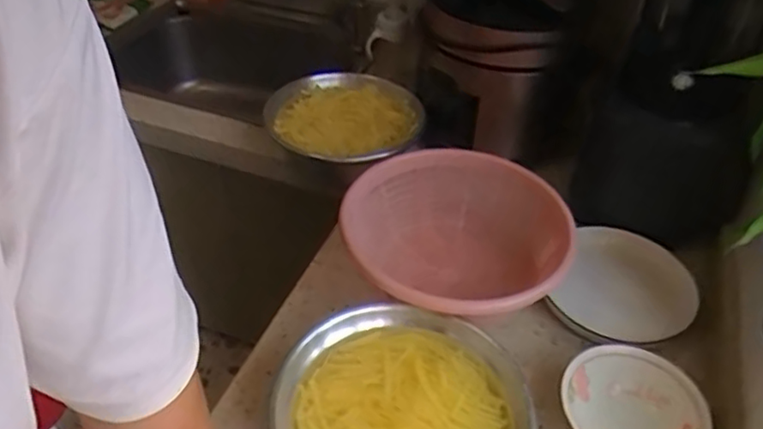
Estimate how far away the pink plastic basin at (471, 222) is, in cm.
82.1
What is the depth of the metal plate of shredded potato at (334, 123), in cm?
101.3
